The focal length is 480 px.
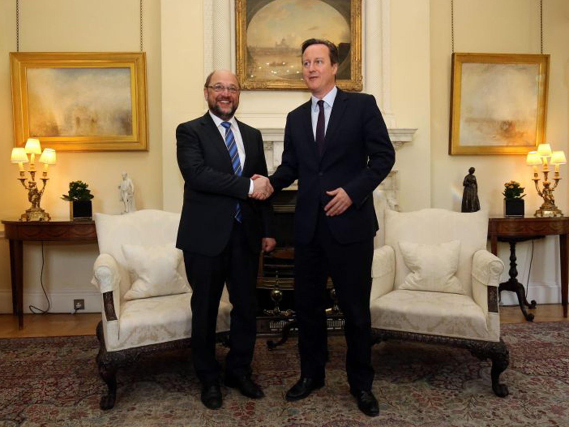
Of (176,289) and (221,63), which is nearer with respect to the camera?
(176,289)

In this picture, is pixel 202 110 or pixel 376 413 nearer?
pixel 376 413

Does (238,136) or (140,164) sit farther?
(140,164)

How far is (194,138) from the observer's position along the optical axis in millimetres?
2568

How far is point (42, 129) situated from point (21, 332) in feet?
6.18

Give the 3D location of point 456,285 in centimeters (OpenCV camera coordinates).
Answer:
(110, 46, 311)

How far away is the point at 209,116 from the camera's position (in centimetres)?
263

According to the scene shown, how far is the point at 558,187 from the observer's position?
5020mm

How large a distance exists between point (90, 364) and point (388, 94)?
3.37 meters

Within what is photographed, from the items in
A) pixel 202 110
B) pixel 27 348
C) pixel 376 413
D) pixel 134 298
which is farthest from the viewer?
pixel 202 110

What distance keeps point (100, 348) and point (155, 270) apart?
56 cm

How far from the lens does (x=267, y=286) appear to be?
13.6 ft

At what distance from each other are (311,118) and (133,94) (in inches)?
107

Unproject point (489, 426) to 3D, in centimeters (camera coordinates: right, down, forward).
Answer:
(98, 101, 230)

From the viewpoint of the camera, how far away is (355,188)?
233 centimetres

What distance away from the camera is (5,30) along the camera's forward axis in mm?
4629

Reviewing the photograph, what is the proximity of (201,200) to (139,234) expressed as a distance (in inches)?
36.0

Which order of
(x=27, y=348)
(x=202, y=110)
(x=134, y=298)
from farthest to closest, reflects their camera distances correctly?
(x=202, y=110) > (x=27, y=348) > (x=134, y=298)

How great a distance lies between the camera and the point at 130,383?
288cm

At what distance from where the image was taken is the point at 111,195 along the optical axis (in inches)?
186

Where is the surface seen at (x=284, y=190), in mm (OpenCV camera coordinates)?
(1, -216, 4469)

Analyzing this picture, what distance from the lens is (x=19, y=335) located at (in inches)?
157

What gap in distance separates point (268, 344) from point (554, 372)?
184 cm
